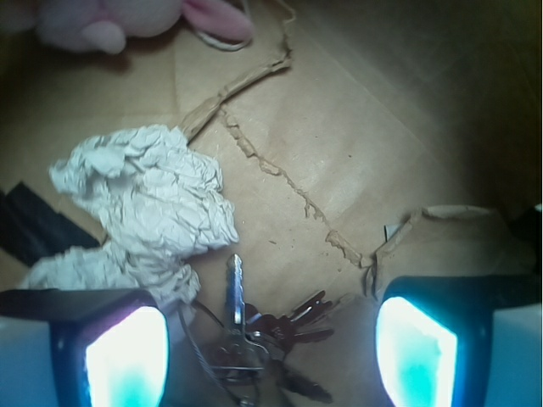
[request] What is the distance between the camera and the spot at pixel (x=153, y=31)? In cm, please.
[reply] 11.3 cm
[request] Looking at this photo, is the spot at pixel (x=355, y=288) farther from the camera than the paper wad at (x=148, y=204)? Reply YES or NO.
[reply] YES
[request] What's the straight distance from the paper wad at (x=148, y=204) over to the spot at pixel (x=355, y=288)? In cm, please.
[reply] 10.0 cm
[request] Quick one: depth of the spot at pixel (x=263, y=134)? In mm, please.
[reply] 131 mm
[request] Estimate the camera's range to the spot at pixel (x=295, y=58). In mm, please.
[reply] 133 mm
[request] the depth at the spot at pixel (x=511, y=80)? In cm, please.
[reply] 10.5 cm
